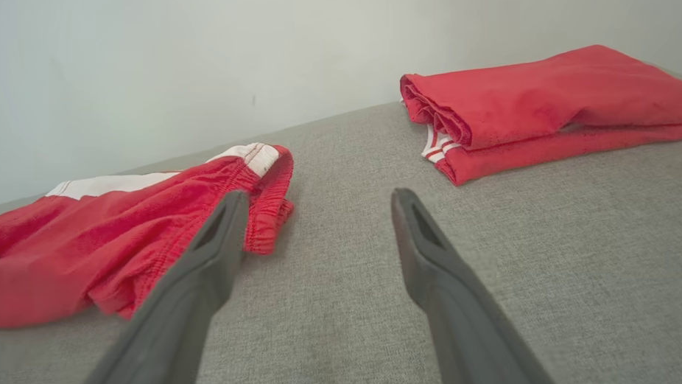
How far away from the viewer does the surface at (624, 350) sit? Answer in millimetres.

154

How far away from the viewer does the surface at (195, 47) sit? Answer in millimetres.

547

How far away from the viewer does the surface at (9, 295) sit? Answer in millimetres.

234

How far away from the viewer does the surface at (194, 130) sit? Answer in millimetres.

613

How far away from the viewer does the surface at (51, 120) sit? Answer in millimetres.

588

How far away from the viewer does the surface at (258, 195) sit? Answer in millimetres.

242

